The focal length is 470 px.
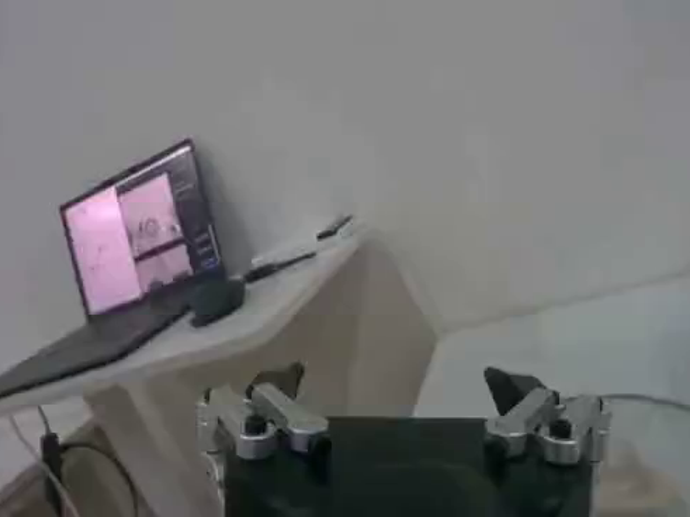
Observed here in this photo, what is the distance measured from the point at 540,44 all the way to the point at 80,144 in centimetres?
79.3

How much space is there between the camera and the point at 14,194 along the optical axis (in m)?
0.986

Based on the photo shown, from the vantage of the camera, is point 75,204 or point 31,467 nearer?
point 75,204

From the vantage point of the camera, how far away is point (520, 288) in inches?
26.31

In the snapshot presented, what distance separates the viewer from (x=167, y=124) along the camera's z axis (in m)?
0.800

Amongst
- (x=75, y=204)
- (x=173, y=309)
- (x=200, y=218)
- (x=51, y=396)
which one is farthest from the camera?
(x=75, y=204)

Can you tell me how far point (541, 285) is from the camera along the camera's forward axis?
656 millimetres

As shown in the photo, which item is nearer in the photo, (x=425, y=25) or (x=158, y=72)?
(x=425, y=25)

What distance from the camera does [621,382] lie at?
447 millimetres

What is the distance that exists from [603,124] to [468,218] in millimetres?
210

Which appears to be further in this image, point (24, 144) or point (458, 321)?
point (24, 144)

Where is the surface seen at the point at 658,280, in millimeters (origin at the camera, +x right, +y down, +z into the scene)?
(422, 29, 594)

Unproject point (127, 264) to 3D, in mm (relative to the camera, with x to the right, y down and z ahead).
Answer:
(-386, 12, 852)

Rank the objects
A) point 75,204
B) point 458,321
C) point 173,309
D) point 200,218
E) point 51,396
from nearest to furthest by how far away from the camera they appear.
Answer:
point 51,396 → point 173,309 → point 458,321 → point 200,218 → point 75,204

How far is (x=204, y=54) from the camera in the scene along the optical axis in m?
0.739

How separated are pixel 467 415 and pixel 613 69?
0.451 metres

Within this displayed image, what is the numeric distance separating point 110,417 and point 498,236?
712mm

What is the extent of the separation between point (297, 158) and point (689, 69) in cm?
52.9

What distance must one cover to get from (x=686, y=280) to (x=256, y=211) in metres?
0.639

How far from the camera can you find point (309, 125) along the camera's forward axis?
71.1 cm

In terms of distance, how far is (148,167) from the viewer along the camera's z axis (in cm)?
82.7

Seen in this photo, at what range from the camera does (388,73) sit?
64.6cm

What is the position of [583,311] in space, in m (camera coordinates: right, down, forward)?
(0.327, 0.072, 0.611)
